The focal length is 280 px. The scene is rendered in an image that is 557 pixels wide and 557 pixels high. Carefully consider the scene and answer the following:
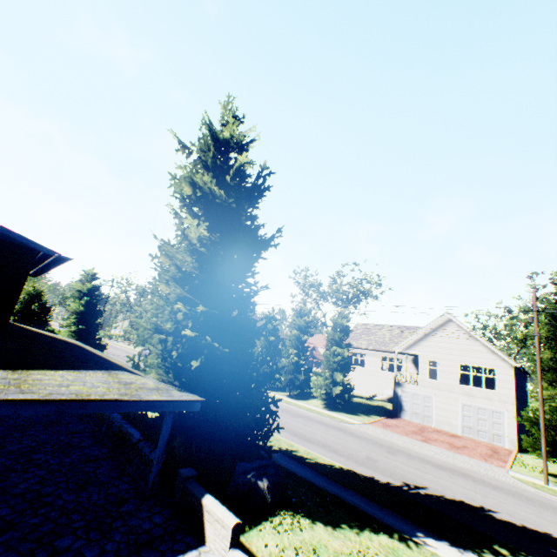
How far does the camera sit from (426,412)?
27.7 meters

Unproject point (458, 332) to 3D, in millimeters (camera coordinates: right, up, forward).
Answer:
(17958, -5435, 27828)

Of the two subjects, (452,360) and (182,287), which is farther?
(452,360)

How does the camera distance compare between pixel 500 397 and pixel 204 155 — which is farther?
pixel 500 397

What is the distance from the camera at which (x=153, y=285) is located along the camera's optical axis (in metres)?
10.6

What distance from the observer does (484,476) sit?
53.2 feet

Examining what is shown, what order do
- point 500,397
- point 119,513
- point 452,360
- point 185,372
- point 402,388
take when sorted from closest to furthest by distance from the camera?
point 119,513 → point 185,372 → point 500,397 → point 452,360 → point 402,388

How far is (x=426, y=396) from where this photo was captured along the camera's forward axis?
28109 mm

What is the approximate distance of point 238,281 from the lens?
1189 cm

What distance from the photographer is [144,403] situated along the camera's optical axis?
8.00 meters

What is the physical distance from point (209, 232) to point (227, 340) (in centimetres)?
481

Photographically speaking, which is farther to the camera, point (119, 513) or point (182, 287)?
point (182, 287)

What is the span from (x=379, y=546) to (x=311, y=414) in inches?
701

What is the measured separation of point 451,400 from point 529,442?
24.2 feet

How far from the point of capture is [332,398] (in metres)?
29.4

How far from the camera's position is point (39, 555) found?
19.0ft

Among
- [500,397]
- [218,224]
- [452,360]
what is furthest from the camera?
[452,360]

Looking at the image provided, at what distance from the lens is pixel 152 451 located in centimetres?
914

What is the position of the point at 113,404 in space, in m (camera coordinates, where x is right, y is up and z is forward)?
(-4.40, -3.36, 7.43)

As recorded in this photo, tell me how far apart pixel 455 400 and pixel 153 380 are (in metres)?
28.0

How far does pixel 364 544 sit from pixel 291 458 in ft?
19.1

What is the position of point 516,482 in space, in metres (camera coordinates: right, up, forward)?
(13.78, -11.82, 16.12)

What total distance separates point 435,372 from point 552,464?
48.1 ft
